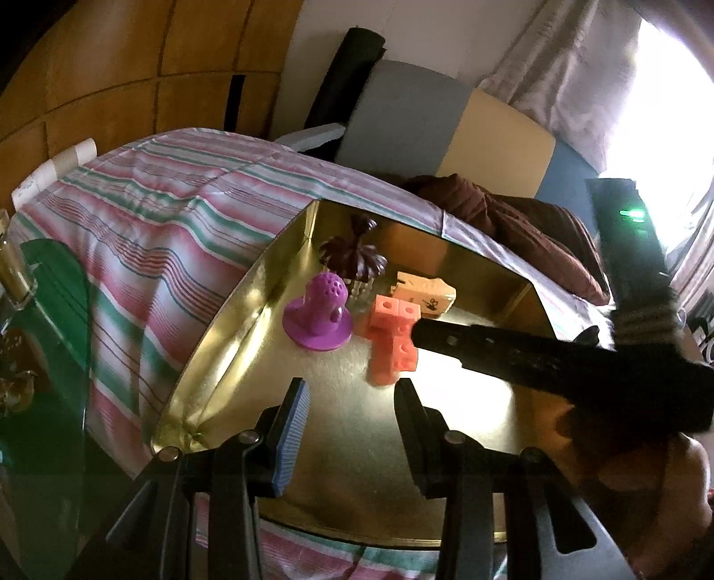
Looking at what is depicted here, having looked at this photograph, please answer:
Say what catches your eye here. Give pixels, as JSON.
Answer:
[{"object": "window", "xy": [670, 89]}]

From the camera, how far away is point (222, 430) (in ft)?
0.481

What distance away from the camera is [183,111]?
0.617m

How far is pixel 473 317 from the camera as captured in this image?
0.286 meters

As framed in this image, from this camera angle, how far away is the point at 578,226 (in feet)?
1.714

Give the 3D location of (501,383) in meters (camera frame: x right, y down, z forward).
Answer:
(0.147, 0.070, 0.233)

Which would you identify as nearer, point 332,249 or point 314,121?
point 332,249

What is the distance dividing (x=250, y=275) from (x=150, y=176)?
1.182 ft

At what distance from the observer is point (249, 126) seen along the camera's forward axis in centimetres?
99.0

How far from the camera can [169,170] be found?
0.347 m

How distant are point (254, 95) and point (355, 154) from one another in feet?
1.895

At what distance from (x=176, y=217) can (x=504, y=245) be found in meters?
0.559

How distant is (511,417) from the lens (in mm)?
208

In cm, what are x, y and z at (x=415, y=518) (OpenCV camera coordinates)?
(4.2, 13.6, 14.0)

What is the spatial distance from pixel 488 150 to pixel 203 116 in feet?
3.471

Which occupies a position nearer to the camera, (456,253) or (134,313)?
(134,313)

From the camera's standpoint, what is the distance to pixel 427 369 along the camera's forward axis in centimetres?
22.2

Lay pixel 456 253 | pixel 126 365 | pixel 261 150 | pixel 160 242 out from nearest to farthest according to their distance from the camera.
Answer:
pixel 126 365, pixel 160 242, pixel 456 253, pixel 261 150
